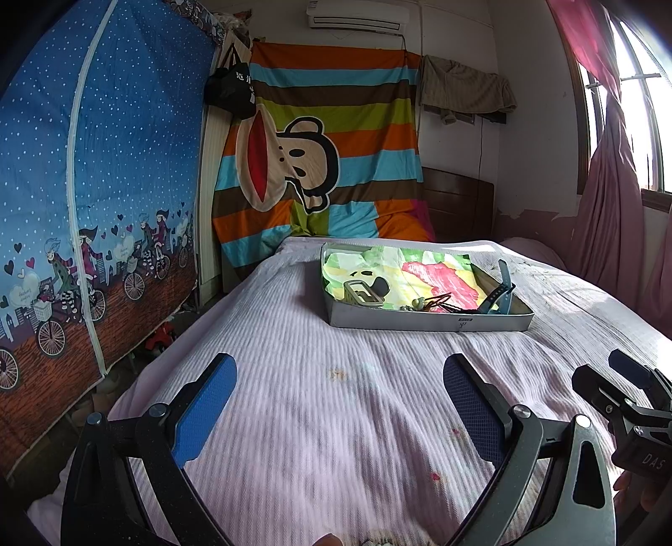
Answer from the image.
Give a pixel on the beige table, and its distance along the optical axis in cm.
I'd need a view that shows the beige table, and this one doesn't.
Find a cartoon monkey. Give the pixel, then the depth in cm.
(302, 168), 146.0 centimeters
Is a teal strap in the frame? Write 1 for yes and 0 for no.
1
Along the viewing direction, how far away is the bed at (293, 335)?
approx. 25.5 centimeters
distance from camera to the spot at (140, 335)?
approx. 71.9 centimeters
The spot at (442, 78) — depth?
approx. 134.7 centimeters
